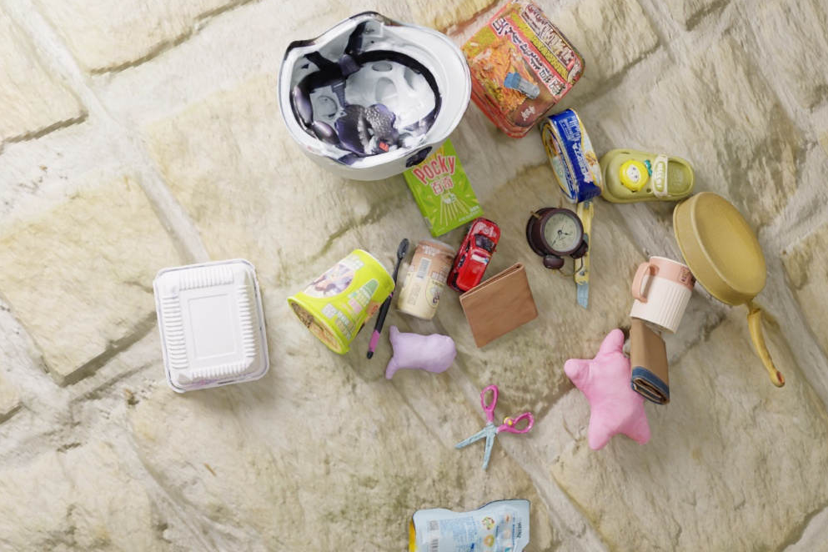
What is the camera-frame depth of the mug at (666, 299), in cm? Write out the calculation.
Edges: (673, 260), (649, 324)
True size across the line of sight ≈ 11.2 cm
Size in pixels = √((673 - 649)² + (324 - 260)²) = 68 px
Focal length ≈ 770 px
Depth = focal length · true size / size in pixels = 770 · 11.2 / 68 = 126.8 cm
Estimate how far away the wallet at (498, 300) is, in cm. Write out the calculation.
Edges: (468, 322), (530, 288)
True size across the line of sight ≈ 10.9 cm
Size in pixels = √((530 - 468)² + (322 - 288)²) = 71 px
Depth = focal length · true size / size in pixels = 770 · 10.9 / 71 = 118.2 cm
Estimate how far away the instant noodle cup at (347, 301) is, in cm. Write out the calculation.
Edges: (310, 332), (388, 272)
True size across the line of sight ≈ 13.9 cm
Size in pixels = √((388 - 310)² + (332 - 272)²) = 98 px
Depth = focal length · true size / size in pixels = 770 · 13.9 / 98 = 109.2 cm
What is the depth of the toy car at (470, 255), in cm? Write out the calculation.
Edges: (490, 220), (457, 292)
True size across the line of sight ≈ 12.0 cm
Size in pixels = √((490 - 457)² + (292 - 220)²) = 79 px
Depth = focal length · true size / size in pixels = 770 · 12.0 / 79 = 117.0 cm
